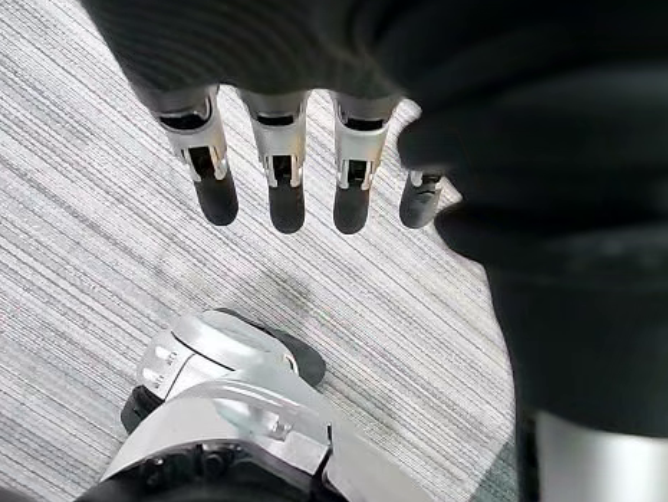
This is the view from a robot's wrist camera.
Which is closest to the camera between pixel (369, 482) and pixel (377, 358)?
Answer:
pixel (369, 482)
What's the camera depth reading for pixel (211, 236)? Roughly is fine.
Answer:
about 60 cm
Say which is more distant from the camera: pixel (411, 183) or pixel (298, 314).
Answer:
pixel (298, 314)
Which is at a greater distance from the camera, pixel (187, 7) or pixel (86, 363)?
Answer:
pixel (86, 363)
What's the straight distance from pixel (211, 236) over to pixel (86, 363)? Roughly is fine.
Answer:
about 23 cm
